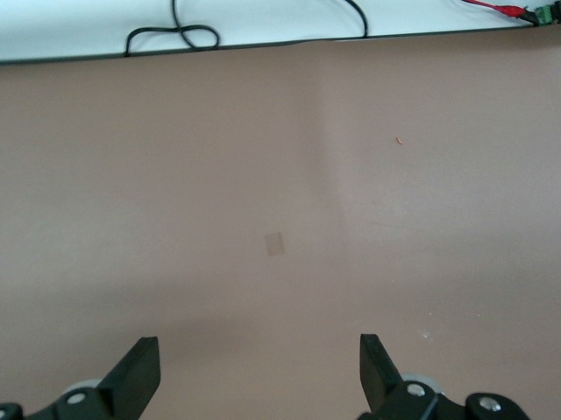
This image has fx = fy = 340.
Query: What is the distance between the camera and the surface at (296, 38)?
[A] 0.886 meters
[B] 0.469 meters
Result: B
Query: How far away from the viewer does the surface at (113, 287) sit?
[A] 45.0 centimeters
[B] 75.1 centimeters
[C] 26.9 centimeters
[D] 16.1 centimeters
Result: A
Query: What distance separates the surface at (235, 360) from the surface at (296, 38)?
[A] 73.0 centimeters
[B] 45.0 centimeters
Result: B
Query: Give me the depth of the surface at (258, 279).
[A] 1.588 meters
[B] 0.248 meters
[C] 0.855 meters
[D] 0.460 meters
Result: D
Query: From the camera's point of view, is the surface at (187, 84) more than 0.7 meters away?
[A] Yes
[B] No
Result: B
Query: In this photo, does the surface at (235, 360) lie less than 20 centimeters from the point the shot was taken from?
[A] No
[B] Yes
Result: A
